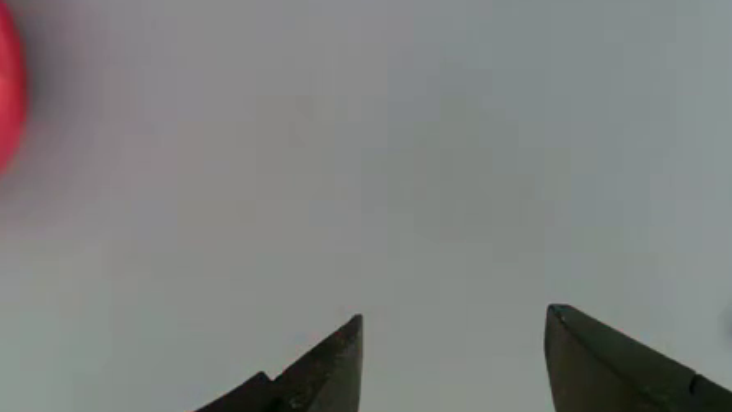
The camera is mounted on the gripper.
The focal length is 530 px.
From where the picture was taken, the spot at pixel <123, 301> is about 0.21 meters away.
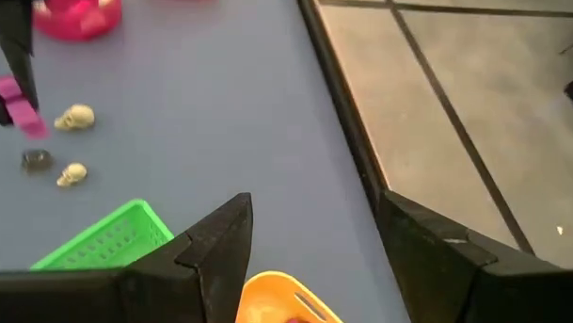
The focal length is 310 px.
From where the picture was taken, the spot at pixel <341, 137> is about 0.38 meters away.
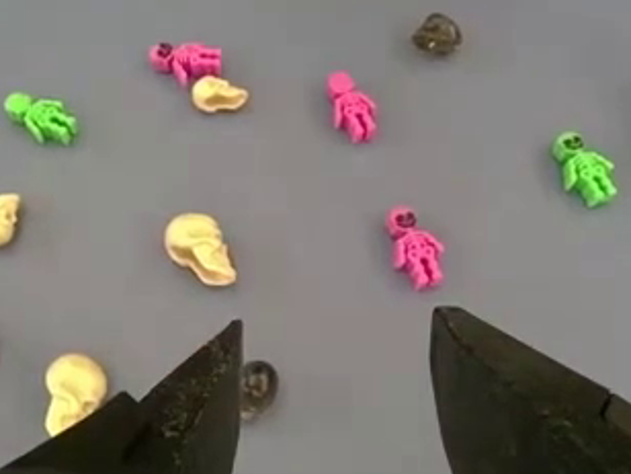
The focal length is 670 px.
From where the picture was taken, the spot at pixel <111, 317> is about 0.26 meters away.
